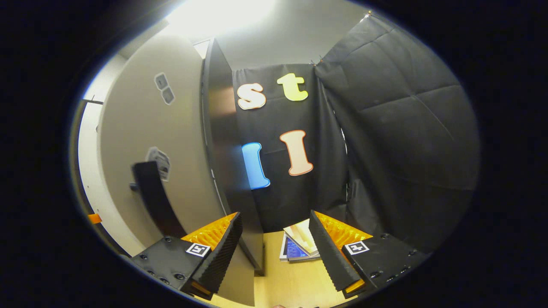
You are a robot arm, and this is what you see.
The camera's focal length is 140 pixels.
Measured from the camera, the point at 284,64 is 0.848 metres away.
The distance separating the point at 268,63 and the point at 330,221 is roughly 1.181 metres.
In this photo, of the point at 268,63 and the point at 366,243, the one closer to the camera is the point at 366,243.
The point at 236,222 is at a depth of 0.123 metres.
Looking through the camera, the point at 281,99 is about 0.818 metres away.
